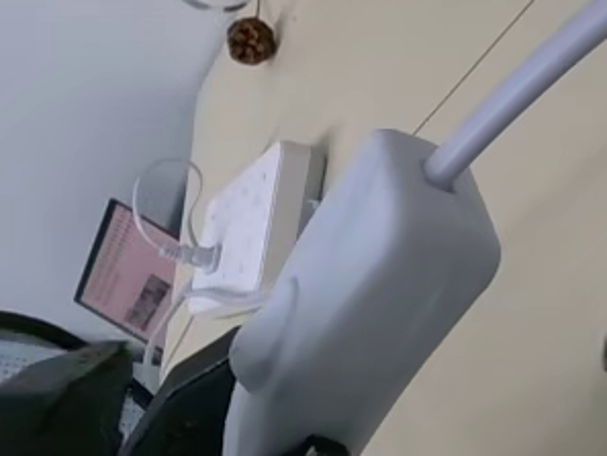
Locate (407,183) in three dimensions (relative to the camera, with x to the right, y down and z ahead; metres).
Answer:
(0.012, -0.005, 0.093)

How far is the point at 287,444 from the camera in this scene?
10.3cm

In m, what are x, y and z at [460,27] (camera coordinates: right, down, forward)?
(0.067, -0.085, 0.353)

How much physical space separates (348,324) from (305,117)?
1.453 ft

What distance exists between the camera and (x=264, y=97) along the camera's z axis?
636 mm

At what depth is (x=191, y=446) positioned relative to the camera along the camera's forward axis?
0.13 metres

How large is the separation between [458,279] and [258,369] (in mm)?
29

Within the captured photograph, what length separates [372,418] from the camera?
102mm

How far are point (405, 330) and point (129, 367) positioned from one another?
0.106 feet

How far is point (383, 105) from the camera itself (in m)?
0.41

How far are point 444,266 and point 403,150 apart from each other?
0.055 feet

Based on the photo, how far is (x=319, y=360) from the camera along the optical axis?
97 mm

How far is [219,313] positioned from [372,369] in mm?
470

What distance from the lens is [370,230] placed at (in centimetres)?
9.2

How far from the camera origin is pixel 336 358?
0.10 meters

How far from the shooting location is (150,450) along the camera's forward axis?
0.13m

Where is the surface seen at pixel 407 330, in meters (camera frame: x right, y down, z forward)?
(0.012, 0.012, 0.095)
